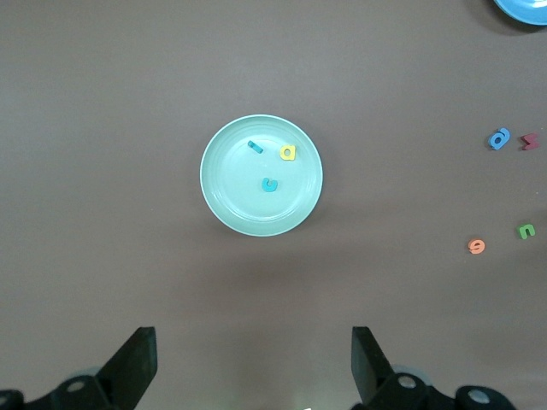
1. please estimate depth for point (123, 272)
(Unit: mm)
596 mm.
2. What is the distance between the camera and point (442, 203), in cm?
56.5 cm.
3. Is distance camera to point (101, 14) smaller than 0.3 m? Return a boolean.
False
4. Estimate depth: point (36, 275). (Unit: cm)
59.8 cm.
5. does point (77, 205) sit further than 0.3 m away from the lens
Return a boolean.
True
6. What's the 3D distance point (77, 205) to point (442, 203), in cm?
63.0 cm.
